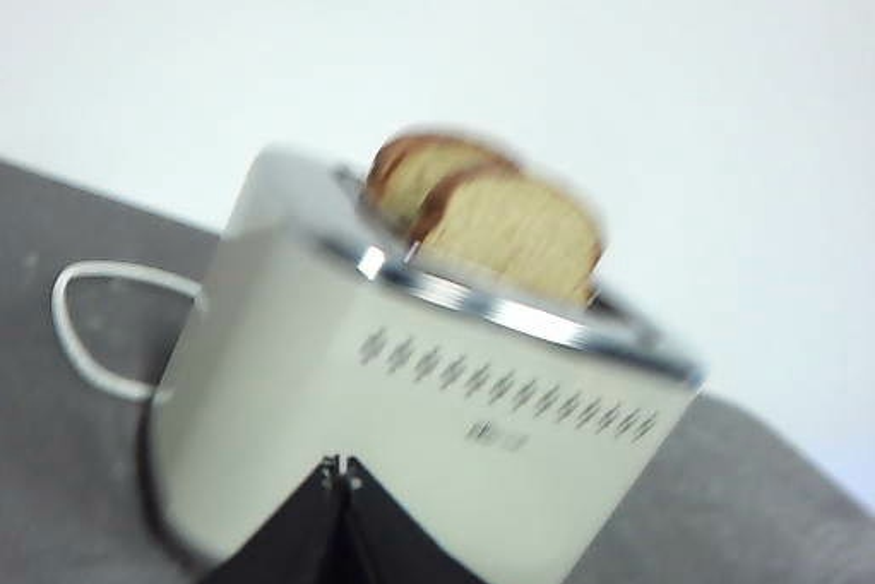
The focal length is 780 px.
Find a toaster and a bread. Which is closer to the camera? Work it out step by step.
Toaster: at (507, 411), depth ≈ 35.5 cm
Bread: at (495, 218), depth ≈ 40.7 cm
Compare the depths: 35.5 < 40.7
Closer to the camera: toaster
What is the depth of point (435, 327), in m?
0.326
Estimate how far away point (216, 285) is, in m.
0.398
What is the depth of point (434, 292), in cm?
32.1
